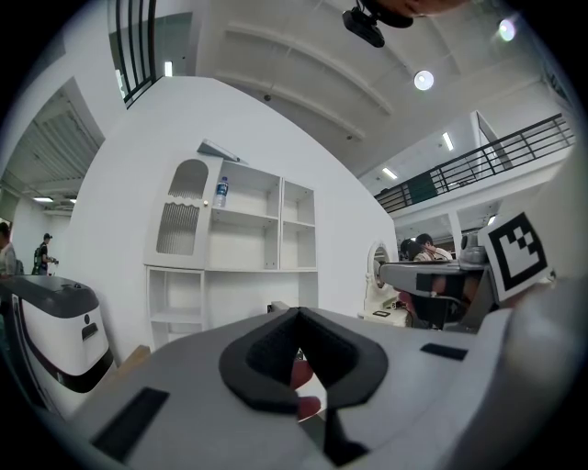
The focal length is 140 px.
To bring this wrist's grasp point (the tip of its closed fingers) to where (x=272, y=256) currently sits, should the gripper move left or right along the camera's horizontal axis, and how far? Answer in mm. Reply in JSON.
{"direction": "left", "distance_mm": 155}

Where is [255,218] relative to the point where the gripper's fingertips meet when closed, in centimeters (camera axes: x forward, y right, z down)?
(71.0, -25.2, -16.4)

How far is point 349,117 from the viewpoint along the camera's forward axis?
124.06 inches

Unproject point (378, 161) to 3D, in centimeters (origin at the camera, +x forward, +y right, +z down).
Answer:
(383.4, 273.4, -251.5)

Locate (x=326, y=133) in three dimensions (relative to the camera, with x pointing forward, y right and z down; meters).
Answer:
(3.472, 0.900, -3.057)

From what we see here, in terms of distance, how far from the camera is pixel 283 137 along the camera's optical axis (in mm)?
1297

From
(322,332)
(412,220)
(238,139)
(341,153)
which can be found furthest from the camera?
(341,153)

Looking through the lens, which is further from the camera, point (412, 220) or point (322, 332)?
point (412, 220)

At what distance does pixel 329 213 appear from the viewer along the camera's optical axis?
4.445 feet

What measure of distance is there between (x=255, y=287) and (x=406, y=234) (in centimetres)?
506.3

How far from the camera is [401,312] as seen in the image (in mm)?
1101

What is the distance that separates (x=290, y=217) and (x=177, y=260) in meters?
0.858

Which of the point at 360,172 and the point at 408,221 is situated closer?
the point at 408,221

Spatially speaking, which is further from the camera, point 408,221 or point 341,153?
point 341,153

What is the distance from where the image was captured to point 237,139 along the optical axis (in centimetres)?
101.5

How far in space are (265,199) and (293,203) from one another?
0.838ft

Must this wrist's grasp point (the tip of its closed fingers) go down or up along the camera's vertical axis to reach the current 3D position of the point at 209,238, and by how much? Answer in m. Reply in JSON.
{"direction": "up", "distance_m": 0.047}

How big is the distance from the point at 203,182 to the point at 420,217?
4.308 m

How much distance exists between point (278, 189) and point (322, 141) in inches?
144.51

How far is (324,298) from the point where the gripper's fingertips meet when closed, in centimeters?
116.2

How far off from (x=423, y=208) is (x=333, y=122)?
136.77 inches

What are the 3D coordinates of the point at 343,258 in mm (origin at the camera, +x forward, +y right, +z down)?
(1337, 472, 214)

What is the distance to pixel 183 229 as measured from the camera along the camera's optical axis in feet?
1.806

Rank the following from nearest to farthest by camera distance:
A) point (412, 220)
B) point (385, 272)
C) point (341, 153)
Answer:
point (385, 272), point (412, 220), point (341, 153)

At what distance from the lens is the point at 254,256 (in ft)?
3.116

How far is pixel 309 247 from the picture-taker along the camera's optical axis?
1.005 metres

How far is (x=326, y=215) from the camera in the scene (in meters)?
1.332
